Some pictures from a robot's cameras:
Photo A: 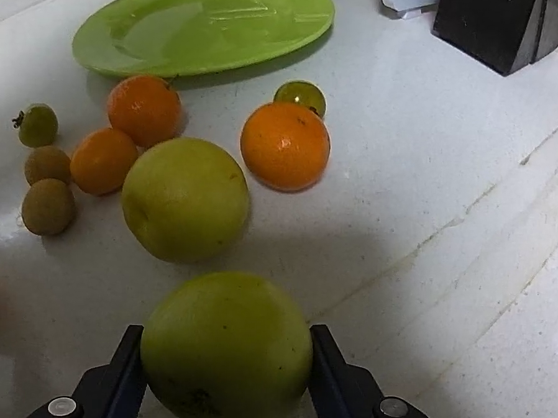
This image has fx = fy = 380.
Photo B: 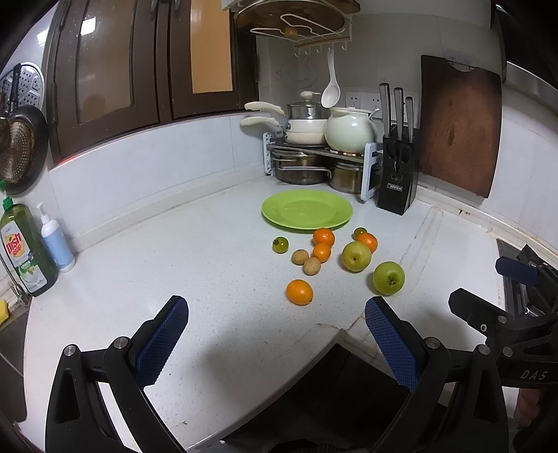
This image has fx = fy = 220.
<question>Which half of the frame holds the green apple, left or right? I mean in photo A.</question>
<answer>left</answer>
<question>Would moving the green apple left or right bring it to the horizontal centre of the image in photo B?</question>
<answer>left</answer>
